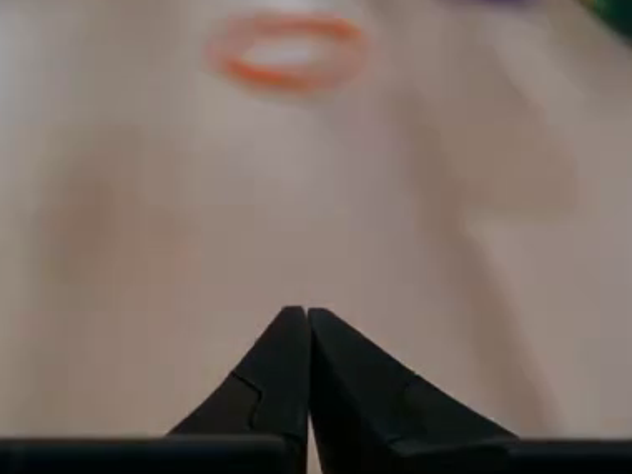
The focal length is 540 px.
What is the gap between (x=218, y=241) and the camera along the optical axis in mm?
175

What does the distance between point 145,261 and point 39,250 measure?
0.120 feet

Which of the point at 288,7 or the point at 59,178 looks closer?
the point at 59,178

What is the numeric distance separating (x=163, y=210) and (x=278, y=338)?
108 mm

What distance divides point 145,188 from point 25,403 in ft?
0.272

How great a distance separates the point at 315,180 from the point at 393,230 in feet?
0.113

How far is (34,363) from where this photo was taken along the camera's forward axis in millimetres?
143

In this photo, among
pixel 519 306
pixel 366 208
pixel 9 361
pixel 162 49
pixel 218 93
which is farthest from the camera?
pixel 162 49

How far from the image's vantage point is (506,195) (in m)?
0.196

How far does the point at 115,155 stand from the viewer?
199 mm

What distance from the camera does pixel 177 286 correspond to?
163 mm

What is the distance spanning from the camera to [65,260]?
0.546 ft

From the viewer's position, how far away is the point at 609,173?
0.676ft

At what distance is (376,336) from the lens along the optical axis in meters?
0.157

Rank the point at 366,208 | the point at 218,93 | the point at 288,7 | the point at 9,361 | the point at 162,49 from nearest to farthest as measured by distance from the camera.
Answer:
the point at 9,361
the point at 366,208
the point at 218,93
the point at 162,49
the point at 288,7

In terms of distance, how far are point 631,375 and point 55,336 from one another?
6.34 inches

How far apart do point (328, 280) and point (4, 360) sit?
0.098 metres

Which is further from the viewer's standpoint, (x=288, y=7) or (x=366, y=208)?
(x=288, y=7)

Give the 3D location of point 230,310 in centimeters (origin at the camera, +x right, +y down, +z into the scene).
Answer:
(-2.6, 2.2, 15.9)

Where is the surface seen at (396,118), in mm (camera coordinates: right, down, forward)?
(32, -47, 221)

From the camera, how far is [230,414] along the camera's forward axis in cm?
6.3

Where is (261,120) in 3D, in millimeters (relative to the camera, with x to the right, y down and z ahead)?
(-22, -47, 216)

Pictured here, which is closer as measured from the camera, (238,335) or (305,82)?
(238,335)
